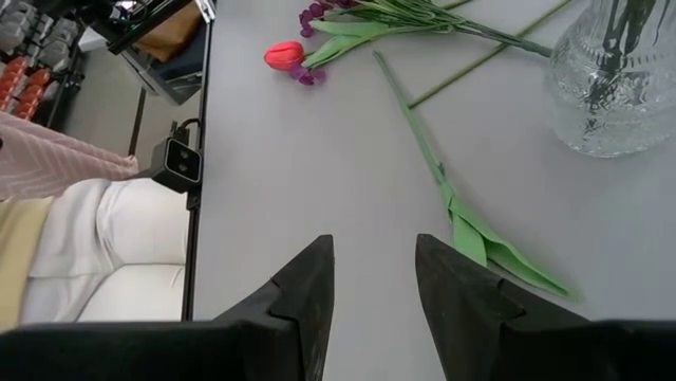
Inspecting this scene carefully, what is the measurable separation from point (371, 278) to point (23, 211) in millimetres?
667

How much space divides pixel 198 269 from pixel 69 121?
3.977 metres

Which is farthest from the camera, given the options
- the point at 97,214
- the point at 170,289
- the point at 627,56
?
the point at 97,214

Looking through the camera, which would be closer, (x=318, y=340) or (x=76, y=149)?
(x=318, y=340)

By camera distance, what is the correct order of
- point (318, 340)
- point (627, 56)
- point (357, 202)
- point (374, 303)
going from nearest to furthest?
point (318, 340) < point (627, 56) < point (374, 303) < point (357, 202)

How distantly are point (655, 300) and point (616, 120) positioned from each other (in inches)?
3.85

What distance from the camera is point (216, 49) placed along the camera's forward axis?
0.510 metres

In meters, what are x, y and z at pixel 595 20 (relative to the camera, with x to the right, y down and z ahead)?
(0.116, -0.081, 0.155)

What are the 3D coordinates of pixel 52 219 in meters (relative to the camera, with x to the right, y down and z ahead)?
(-0.528, 0.042, 0.613)

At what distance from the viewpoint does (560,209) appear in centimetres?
21.7

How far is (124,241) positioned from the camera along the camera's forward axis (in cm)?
62.1

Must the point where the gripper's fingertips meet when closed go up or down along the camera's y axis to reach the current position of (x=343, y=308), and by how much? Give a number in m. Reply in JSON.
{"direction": "down", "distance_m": 0.067}

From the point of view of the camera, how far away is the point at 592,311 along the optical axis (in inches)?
7.47

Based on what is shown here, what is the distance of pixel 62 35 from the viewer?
3.552 metres

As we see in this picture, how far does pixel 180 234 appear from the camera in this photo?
23.65 inches

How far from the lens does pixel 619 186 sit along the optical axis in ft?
0.678

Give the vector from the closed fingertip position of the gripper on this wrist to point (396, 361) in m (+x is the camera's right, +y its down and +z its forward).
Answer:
(0.026, 0.092, 0.118)

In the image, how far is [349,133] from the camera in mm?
324

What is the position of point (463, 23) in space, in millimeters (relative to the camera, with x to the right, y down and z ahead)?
(108, -154, 304)

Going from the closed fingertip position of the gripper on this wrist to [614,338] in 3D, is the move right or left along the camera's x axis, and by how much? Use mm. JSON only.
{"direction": "right", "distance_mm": 19}

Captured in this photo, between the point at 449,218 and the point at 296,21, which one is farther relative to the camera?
the point at 296,21

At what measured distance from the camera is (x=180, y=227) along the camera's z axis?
600 millimetres

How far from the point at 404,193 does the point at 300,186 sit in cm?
10.4

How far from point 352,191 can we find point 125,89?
3447 mm

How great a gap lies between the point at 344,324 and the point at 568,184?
18.2 centimetres

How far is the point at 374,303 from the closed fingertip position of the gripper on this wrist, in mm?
153

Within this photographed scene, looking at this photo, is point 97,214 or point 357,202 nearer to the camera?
point 357,202
